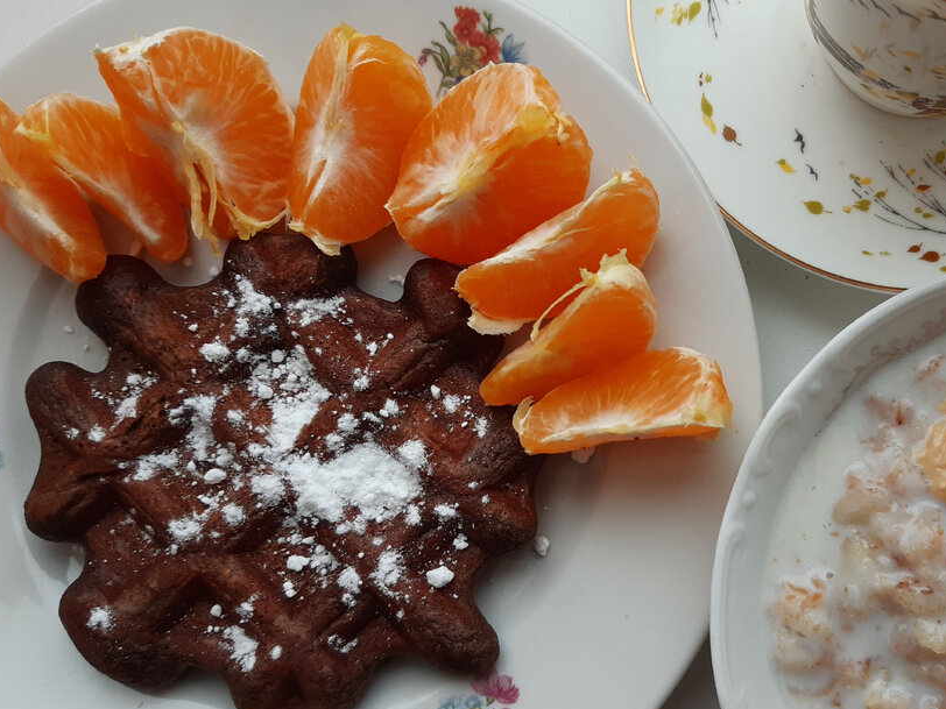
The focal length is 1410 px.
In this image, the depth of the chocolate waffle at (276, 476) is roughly 32 cm.
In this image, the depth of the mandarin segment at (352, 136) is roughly 32 cm.
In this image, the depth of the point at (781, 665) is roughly 31 cm.
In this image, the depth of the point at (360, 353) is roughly 33 cm.
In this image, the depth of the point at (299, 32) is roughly 33 cm.
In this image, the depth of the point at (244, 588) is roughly 32 cm.
